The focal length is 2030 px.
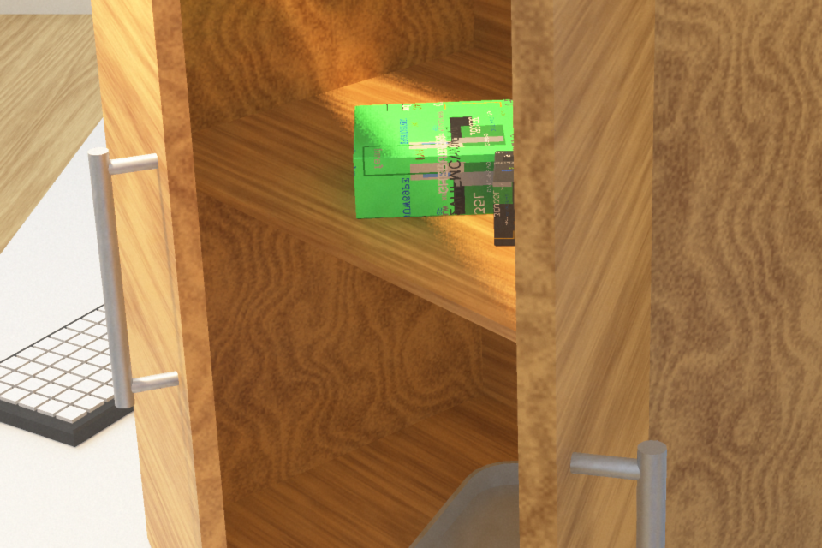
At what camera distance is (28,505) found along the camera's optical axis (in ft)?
4.627

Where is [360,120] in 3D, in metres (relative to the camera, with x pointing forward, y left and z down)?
(1.177, 0.029, -0.089)

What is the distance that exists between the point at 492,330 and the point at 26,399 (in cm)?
60.2

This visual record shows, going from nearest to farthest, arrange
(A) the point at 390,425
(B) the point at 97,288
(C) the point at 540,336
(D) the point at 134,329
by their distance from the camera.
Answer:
(C) the point at 540,336
(D) the point at 134,329
(A) the point at 390,425
(B) the point at 97,288

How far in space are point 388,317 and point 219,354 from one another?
0.474 feet

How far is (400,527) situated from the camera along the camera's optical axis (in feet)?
4.444

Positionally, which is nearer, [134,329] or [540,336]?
[540,336]

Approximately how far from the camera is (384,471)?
4.669ft

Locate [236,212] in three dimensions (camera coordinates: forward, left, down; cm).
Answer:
(131.7, 11.3, -4.0)

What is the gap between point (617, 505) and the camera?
2.891 ft

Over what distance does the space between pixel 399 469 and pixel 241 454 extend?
116 mm

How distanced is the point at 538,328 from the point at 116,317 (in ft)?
1.397

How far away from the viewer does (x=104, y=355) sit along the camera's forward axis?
1579 millimetres

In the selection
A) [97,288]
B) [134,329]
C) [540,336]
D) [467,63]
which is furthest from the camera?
[97,288]

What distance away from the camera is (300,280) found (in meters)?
1.370

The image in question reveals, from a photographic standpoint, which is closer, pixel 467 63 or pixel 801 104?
pixel 801 104

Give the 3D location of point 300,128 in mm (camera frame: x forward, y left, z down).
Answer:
(1274, 70, -91)

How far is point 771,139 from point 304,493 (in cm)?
54.3

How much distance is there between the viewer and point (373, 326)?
142.8cm

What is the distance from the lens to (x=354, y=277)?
140.2cm

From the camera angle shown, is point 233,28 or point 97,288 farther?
point 97,288

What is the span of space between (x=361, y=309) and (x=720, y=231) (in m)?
0.491

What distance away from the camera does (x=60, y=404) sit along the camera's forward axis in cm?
150.8
